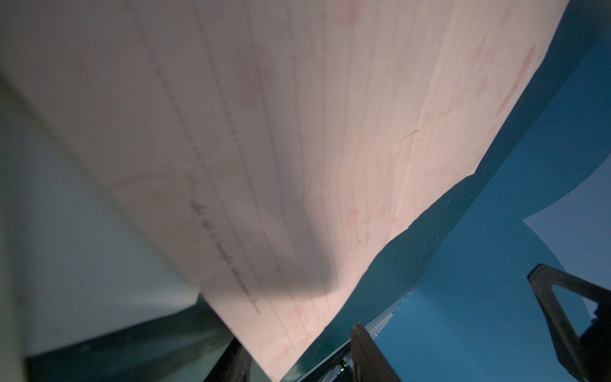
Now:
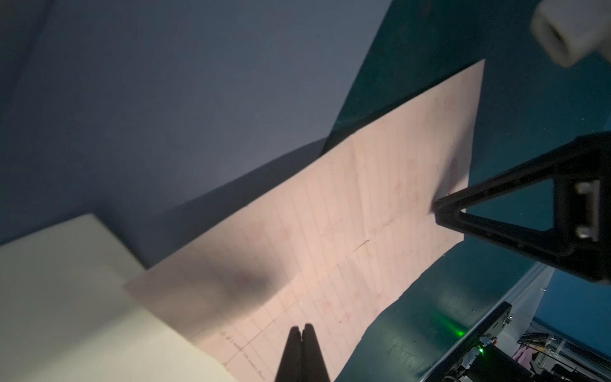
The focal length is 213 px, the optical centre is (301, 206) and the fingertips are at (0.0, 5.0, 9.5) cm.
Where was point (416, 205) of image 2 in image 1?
[477, 101]
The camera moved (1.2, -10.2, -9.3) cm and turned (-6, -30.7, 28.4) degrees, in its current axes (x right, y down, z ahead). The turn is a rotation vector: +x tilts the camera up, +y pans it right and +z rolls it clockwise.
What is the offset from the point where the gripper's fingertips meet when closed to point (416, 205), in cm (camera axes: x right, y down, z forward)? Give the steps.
Same point in image 1: (477, 101)
Lens distortion: small
With the camera's turn undone = (477, 101) rotated by (6, 30.7, -28.4) degrees = (701, -271)
Parallax in y = -271 − 205 = -476 px
Pixels from centre = -271 − 206 = -477 px
Depth = (focal length × move down − pixels from centre × move ahead) ÷ parallax = (213 × (-10.2) − (-477) × (-9.3)) ÷ (-476) = (-2172.6 − 4436.1) ÷ (-476) = -6608.7 ÷ (-476) = 13.9 cm
Right of the camera = (x − centre x) × depth ÷ focal length = (416 − 301) × 13.9 ÷ 213 = 7.5 cm
Down from the camera = (y − centre y) × depth ÷ focal length = (205 − 206) × 13.9 ÷ 213 = -0.1 cm
From the fingertips = (right, down, depth) − fingertips = (7.5, -0.1, 13.9) − (0.0, 5.0, 9.5) = (7.5, -5.1, 4.4) cm
Would the fingertips close on that exact spot? no
